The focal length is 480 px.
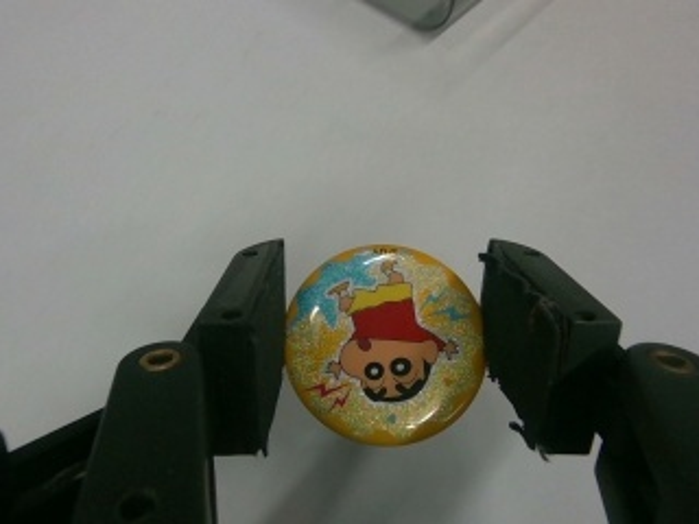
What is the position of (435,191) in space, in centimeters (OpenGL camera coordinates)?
(3.2, 2.7, -17.9)

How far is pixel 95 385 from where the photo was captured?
0.143 m

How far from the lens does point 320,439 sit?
0.455ft

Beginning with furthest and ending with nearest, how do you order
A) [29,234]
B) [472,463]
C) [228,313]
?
[29,234]
[472,463]
[228,313]

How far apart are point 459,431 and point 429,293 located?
2.67 inches

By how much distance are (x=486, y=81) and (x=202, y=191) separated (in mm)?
128

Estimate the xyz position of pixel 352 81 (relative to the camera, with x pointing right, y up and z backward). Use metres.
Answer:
(0.001, 0.077, -0.202)

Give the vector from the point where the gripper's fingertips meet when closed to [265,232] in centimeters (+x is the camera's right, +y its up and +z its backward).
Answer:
(-3.8, 1.8, -5.5)

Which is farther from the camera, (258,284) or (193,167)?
(193,167)

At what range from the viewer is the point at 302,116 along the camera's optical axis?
19.3 cm

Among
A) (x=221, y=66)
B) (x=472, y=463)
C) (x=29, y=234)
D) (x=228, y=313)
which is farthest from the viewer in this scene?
(x=221, y=66)

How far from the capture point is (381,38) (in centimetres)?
21.5

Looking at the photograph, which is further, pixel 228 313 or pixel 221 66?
pixel 221 66

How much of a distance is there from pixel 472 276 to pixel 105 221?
0.131 metres

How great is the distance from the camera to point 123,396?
6.1 centimetres

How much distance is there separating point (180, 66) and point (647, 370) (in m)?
0.205

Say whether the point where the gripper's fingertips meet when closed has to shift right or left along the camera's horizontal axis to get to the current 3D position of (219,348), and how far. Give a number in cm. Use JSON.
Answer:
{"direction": "left", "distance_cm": 2.7}

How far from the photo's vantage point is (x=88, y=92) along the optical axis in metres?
0.195

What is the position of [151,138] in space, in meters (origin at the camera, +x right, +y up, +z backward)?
(-0.078, 0.049, -0.185)

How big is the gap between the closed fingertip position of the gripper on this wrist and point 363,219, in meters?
0.063

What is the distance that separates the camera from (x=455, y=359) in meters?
0.089

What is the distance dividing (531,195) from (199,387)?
0.153m

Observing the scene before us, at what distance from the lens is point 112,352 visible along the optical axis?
0.147 meters

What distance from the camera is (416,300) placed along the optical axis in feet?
0.302

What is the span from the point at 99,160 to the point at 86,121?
22 mm

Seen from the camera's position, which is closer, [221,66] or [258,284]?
[258,284]

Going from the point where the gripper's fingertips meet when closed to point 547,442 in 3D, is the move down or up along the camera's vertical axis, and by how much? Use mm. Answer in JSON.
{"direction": "down", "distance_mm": 20}
